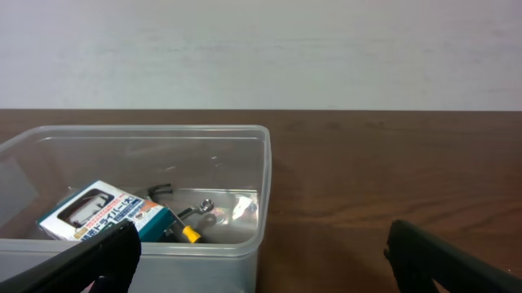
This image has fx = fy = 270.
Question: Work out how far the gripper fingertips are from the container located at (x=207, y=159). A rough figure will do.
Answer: 27 cm

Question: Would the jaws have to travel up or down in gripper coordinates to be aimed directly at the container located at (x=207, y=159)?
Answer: down

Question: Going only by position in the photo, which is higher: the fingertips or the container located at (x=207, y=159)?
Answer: the container located at (x=207, y=159)

